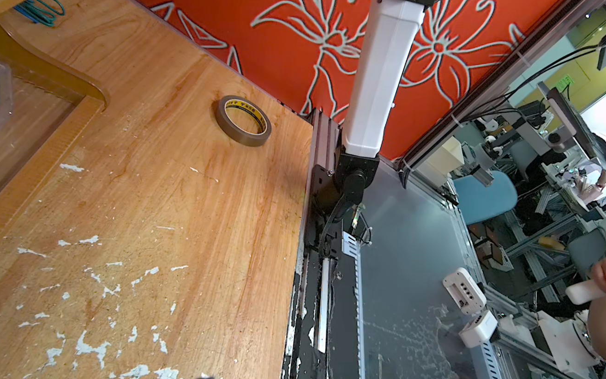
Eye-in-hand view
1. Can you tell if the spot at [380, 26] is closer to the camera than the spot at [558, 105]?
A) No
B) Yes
B
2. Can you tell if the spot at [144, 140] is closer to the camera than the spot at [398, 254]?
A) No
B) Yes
B
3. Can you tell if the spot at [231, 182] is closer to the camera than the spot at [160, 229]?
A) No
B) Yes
A
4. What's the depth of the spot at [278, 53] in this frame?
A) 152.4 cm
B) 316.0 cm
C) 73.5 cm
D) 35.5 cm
C
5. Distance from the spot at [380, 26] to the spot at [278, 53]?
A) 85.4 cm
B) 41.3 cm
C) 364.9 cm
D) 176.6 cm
B
